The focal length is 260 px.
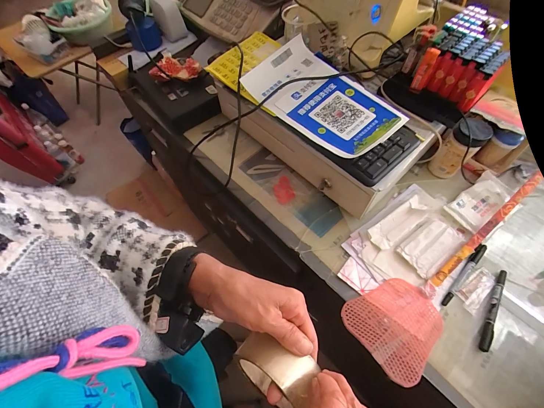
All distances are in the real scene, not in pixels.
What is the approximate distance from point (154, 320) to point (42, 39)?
1.792 m

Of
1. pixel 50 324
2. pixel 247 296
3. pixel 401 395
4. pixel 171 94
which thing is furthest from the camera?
pixel 401 395

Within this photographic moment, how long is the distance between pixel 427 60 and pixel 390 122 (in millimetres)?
115

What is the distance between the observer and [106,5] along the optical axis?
4.661 ft

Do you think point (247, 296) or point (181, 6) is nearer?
point (247, 296)

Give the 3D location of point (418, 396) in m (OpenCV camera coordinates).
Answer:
(0.461, 0.607, 0.825)

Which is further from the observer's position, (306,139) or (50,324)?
(306,139)

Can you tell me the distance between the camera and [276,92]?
46.4cm

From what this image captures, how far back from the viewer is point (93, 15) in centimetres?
139.3

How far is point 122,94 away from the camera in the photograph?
70.5 centimetres

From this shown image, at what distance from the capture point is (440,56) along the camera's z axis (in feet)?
1.388

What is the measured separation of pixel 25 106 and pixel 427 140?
2087mm

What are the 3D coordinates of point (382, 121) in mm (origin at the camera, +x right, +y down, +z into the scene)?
(182, -136, 429)

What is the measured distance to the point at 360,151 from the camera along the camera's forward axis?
0.394 meters

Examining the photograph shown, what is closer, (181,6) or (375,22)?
(375,22)

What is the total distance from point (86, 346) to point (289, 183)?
0.419 m

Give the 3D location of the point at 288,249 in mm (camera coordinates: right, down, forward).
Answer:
(30, 83, 483)

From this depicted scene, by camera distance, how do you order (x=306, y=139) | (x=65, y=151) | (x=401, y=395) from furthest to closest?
(x=65, y=151) > (x=401, y=395) > (x=306, y=139)

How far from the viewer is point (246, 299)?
0.239 meters

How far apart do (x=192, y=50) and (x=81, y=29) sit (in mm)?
1040

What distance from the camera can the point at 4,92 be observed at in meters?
1.543

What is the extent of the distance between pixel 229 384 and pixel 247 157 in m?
0.910

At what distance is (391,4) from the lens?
43.5 cm
